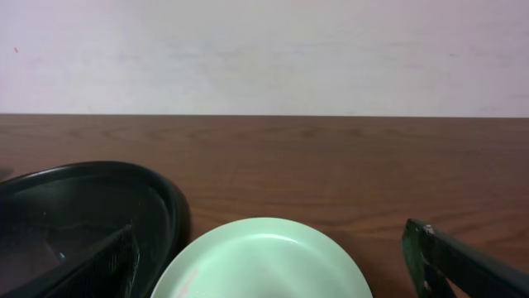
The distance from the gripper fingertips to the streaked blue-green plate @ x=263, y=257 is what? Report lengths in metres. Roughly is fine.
0.20
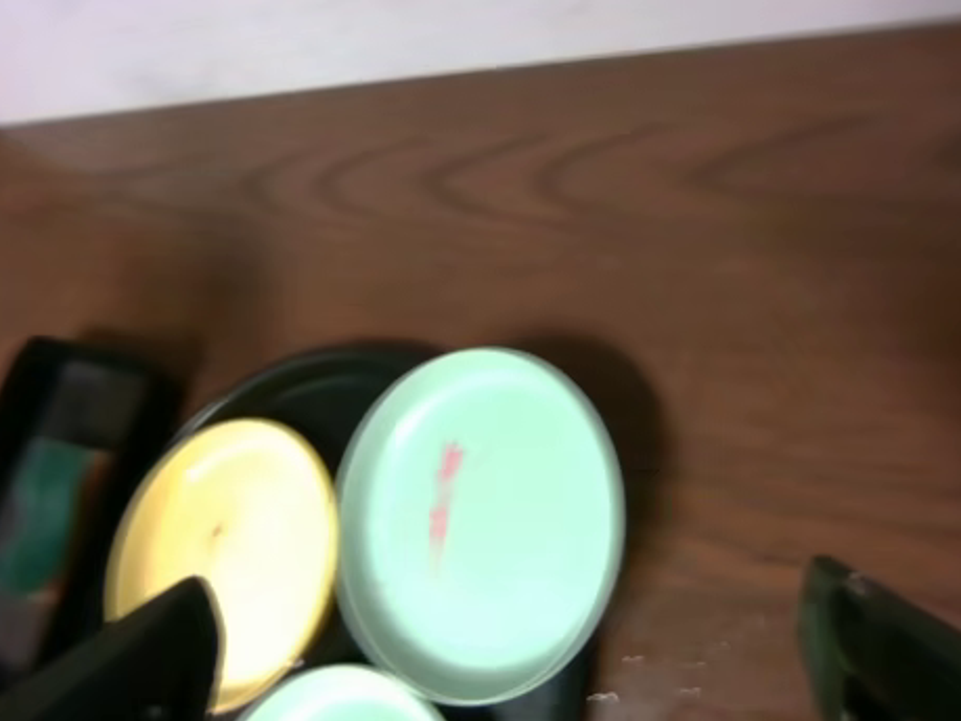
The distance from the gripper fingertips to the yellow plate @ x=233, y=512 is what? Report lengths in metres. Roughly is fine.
0.42
